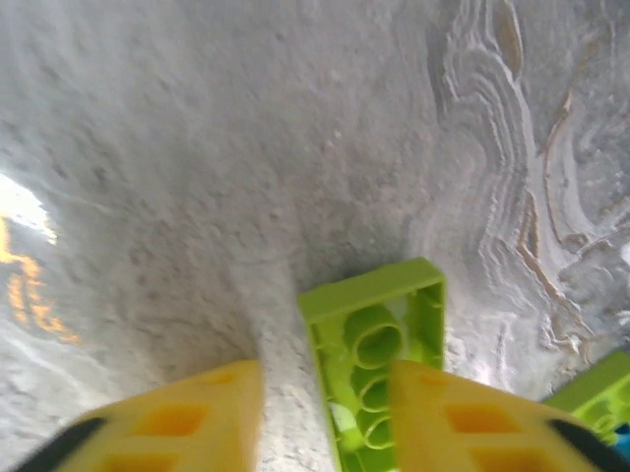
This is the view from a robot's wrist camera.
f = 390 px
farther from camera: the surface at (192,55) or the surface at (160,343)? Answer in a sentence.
The surface at (160,343) is the farther one.
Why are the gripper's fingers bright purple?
The gripper's fingers aren't purple; they are yellow-orange.
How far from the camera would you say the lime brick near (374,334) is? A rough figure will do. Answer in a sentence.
It's roughly 4 inches from the lens.
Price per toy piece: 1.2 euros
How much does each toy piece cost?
1.2 euros
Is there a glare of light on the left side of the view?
Yes, a bright reflection shows at the left edge.
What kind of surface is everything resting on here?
A grey, marble-patterned surface
